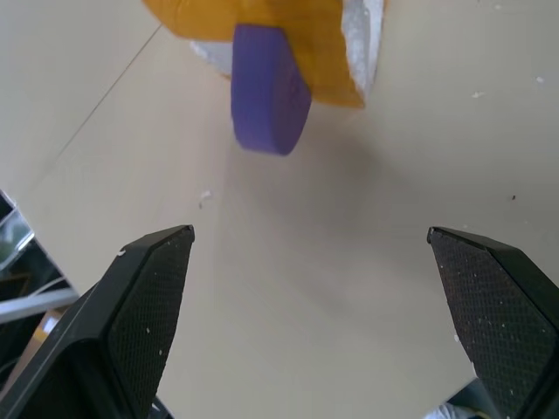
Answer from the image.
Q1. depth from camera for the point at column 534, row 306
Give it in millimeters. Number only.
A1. 63

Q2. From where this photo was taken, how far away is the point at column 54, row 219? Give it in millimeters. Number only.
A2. 359

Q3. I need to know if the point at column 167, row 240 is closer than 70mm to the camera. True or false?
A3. False.

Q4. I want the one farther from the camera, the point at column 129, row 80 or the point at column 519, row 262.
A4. point at column 129, row 80

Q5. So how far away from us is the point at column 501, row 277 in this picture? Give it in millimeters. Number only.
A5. 71

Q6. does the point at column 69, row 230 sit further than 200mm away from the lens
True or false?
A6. True.

